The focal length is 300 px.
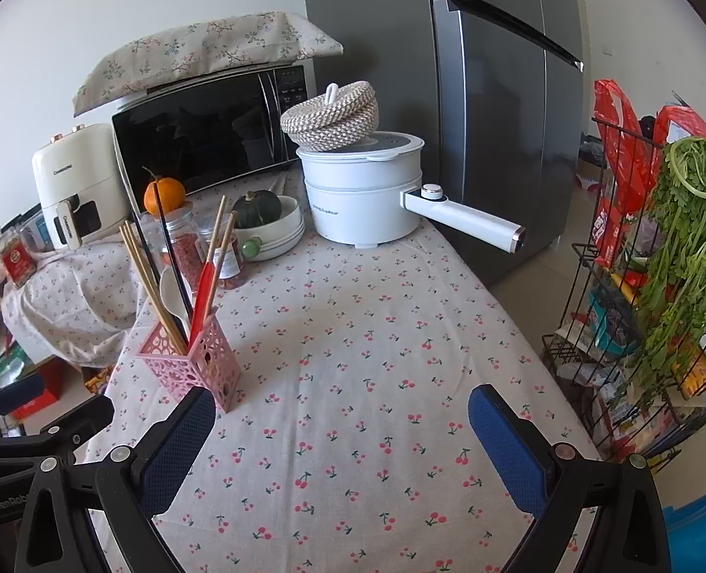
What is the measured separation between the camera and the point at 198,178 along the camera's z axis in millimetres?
585

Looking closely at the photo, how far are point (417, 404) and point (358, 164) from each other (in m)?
0.351

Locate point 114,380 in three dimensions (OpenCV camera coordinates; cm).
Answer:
(-35.4, 13.6, 33.3)

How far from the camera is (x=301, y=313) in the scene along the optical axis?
431 millimetres

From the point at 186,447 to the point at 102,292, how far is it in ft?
2.331

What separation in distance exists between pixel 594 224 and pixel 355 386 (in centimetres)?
38.9

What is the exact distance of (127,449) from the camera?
2.35 inches

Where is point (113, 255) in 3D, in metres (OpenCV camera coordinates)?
(-0.540, -0.079, 0.531)

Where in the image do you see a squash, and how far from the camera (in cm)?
[257,208], 52.1 cm

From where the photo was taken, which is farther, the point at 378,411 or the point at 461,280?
the point at 461,280

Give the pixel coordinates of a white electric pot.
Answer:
(366, 196)

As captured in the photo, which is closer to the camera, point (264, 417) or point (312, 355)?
point (264, 417)

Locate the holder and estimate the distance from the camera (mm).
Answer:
(193, 364), 249 mm

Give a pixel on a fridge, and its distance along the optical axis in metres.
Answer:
[490, 102], 0.518 metres

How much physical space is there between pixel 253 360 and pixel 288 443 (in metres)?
0.130

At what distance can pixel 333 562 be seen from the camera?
0.558 feet

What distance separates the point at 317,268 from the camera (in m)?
0.518

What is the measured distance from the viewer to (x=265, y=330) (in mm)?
409

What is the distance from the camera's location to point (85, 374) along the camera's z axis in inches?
21.58

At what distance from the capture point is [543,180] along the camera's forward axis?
0.797 meters

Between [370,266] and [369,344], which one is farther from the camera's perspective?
[370,266]
